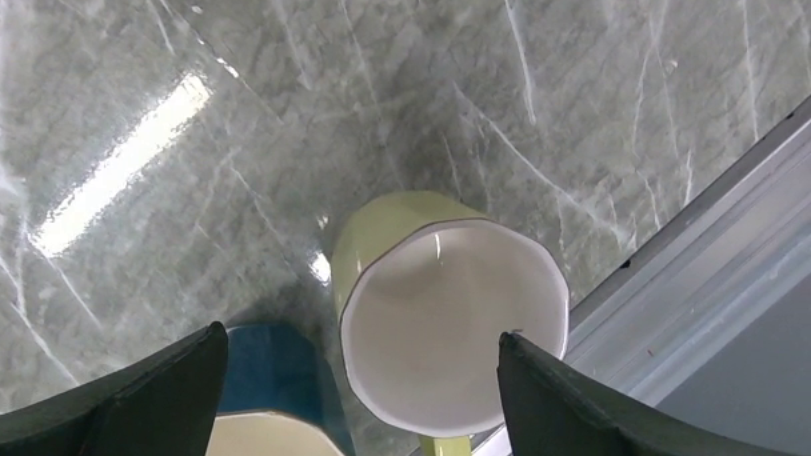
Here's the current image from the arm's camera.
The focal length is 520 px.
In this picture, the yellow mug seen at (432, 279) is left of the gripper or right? right
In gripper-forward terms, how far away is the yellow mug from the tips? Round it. 11 cm
